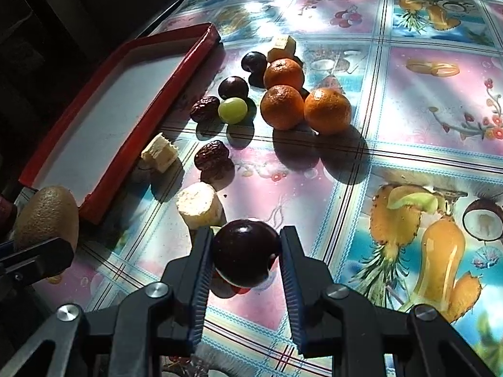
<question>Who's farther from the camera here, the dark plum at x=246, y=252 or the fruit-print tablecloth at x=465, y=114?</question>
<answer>the fruit-print tablecloth</answer>
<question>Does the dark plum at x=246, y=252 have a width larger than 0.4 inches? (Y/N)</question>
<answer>Y</answer>
